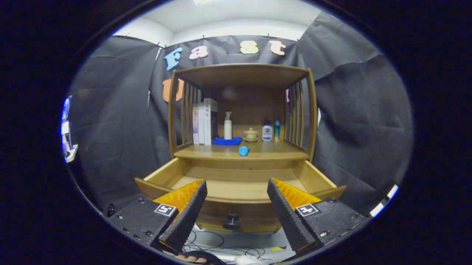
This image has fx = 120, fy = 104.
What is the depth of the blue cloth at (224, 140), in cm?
62.6
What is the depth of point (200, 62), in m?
0.95
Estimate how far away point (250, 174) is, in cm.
47.6
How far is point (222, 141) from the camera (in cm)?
60.3
